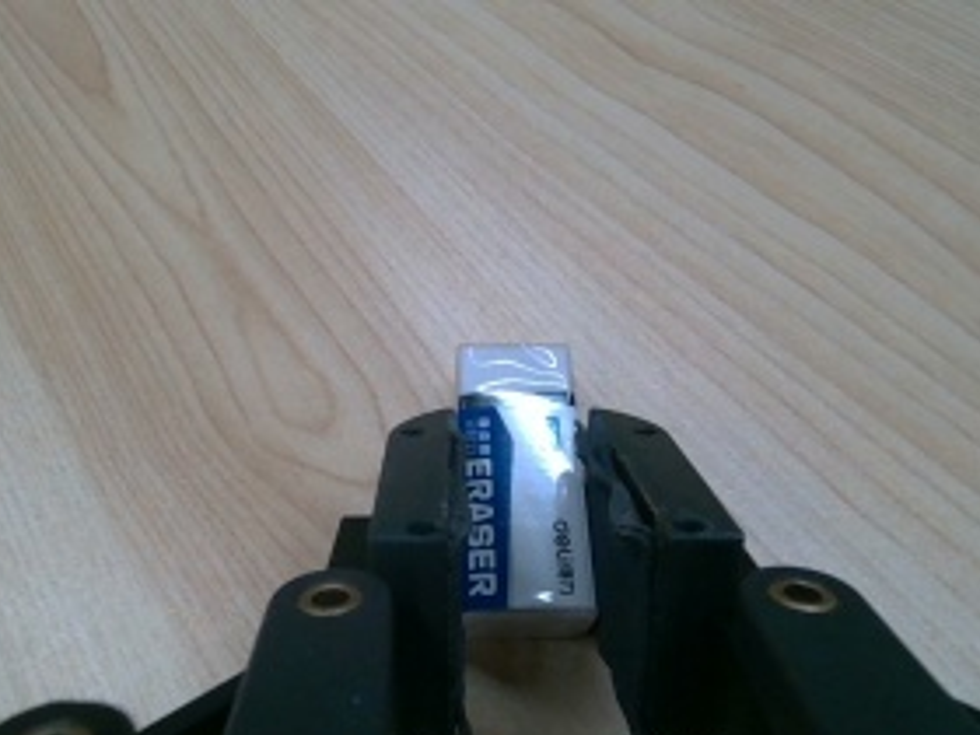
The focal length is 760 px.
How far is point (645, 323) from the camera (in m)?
0.136
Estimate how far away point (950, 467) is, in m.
0.121
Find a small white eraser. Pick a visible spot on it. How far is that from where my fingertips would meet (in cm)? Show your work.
Where the fingertips would meet: at (521, 463), depth ≈ 11.2 cm
Small white eraser: at (523, 509), depth ≈ 8.6 cm
Forward = object depth − fingertip depth = 8.6 − 11.2 = -2.6 cm
Right of the fingertips ≈ -0.2 cm
Down from the fingertips ≈ 0.4 cm
Distance = √(forward² + right² + down²) = √((-2.6)² + (-0.2)² + 0.4²) = 2.6 cm
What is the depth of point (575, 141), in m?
0.162
